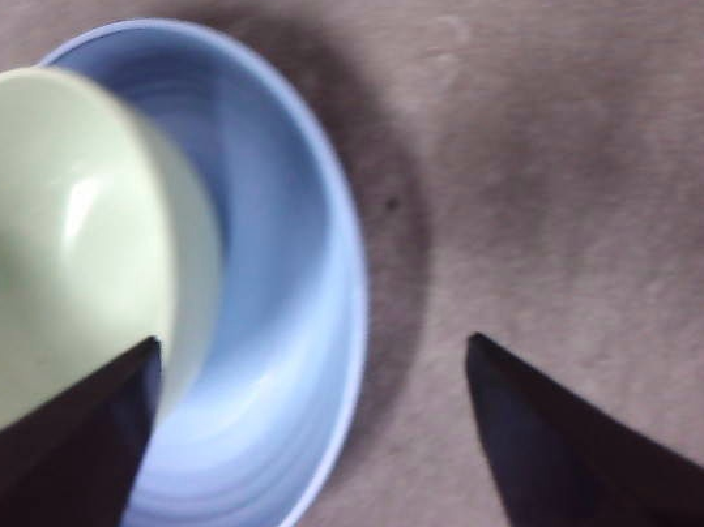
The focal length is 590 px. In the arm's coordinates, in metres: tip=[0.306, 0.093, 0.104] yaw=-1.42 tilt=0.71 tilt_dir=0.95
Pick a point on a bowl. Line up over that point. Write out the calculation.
Bowl: pixel (59, 241)
Where the gripper would land: (432, 329)
Gap right in the picture ≈ -0.160 m
Gap up in the picture ≈ 0.028 m
Picture right, in the arm's axes = (cos(yaw), sin(yaw)) = (cos(-1.42), sin(-1.42)) = (0.150, -0.989)
Picture up, in the arm's axes = (-sin(yaw), cos(yaw)) = (0.989, 0.150)
Move = gap right × picture right + gap up × picture up = -0.160 × (0.150, -0.989) + 0.028 × (0.989, 0.150) = (0.004, 0.162) m
Target = tip + move = (0.306, 0.093) + (0.004, 0.162) = (0.310, 0.255) m
Length of the move = √(0.004² + 0.162²) = 0.162 m
Lined up already (within 0.02 m)? 0.162 ≥ 0.02, so no
